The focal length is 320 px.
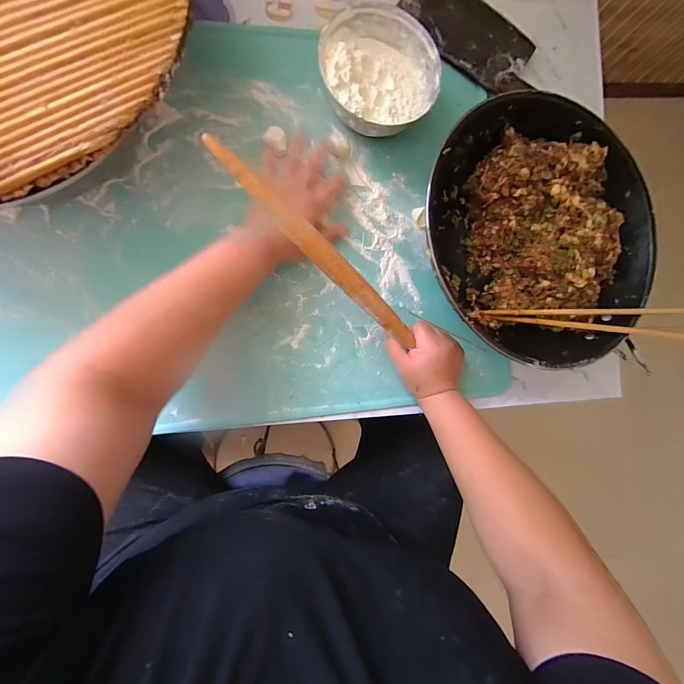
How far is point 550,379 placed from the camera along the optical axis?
0.465m

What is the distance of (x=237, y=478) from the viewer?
1.654 feet

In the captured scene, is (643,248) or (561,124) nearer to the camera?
(643,248)

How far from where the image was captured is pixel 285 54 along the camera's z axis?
16.20 inches

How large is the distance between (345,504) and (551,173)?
48.0 cm

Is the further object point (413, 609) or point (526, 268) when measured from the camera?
point (526, 268)

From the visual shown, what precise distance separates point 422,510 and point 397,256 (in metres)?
0.346

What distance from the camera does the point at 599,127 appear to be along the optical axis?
39.3 cm

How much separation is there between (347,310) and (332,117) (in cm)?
25.1

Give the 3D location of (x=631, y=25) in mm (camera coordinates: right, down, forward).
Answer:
(838, -916, 940)

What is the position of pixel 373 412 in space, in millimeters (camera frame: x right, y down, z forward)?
(41, 92, 423)

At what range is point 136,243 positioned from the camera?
0.379 meters

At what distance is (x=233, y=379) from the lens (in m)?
0.400

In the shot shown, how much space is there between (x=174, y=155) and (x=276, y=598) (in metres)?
0.456

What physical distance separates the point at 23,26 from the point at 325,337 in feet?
1.235

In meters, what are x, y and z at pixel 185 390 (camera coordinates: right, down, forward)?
(-0.186, 0.058, 0.385)

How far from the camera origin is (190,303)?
0.927ft

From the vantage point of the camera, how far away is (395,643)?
0.192m

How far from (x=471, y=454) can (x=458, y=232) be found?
289 millimetres

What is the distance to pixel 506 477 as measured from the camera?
30.5 cm

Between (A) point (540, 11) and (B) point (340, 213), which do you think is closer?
(B) point (340, 213)

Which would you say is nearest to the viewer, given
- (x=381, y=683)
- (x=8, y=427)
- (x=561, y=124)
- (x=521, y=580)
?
(x=381, y=683)

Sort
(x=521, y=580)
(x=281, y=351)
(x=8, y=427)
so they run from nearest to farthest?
(x=8, y=427) < (x=521, y=580) < (x=281, y=351)
